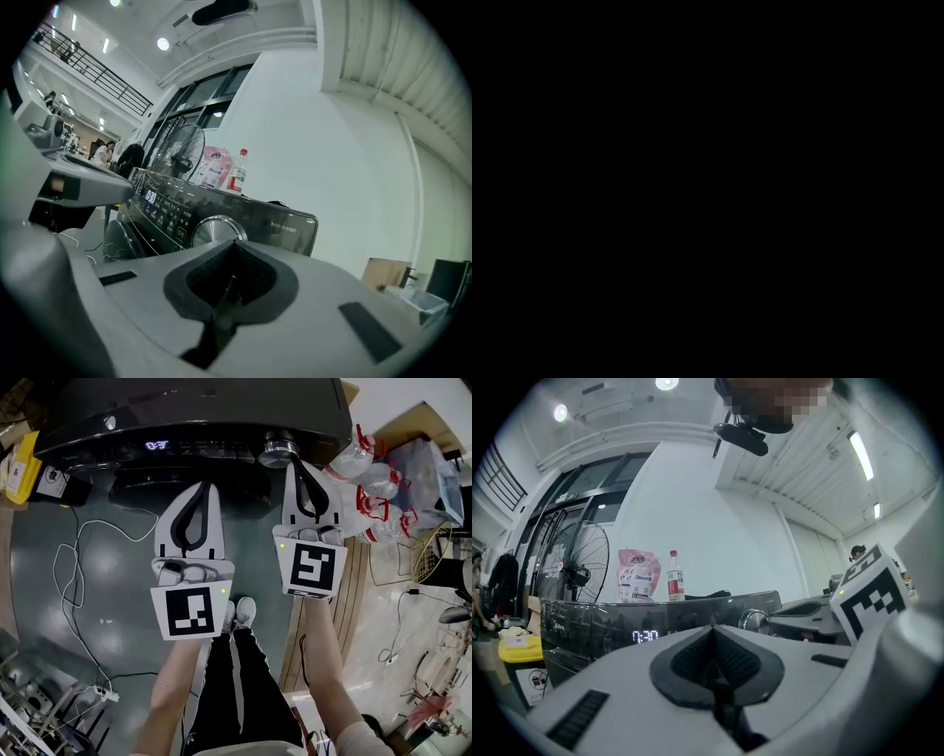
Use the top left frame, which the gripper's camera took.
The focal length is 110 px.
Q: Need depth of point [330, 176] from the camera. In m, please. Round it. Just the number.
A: 0.73
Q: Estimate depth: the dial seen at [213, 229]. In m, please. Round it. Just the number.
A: 0.12
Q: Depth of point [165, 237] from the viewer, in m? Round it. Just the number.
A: 0.15
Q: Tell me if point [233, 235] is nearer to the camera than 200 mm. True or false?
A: true
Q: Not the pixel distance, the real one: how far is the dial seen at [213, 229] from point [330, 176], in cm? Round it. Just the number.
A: 98
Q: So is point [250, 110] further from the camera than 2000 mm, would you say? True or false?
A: false
